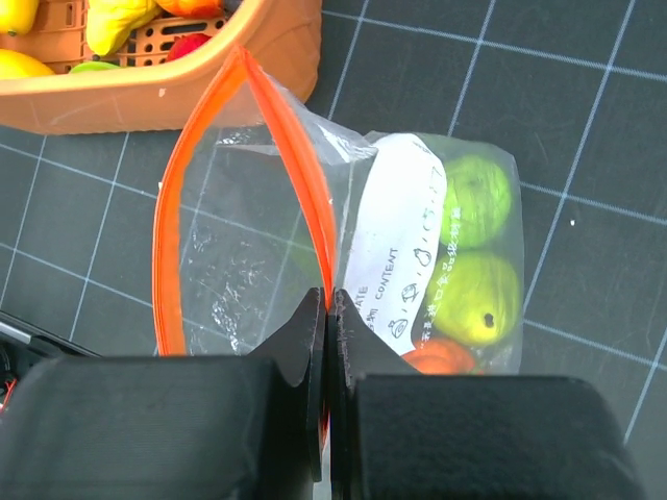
Input: Tell me the distance from the viewpoint to the surface at (x=389, y=102). Use centimetres. Round it.
Output: 37 centimeters
Input: How far does the camera sit from the surface at (x=80, y=343)? Use centimetres. Round it.
Output: 44 centimeters
Input: Does the surface at (x=65, y=211) appear closer to the camera than the surface at (x=650, y=370) in this picture? True or false?
Output: false
Input: How far away from the viewer does the surface at (x=565, y=307) sit? Use centimetres. Round it.
Output: 33 centimeters
Input: which of the surface at (x=601, y=308) and the surface at (x=16, y=359) does the camera see from farther away
Output: the surface at (x=16, y=359)
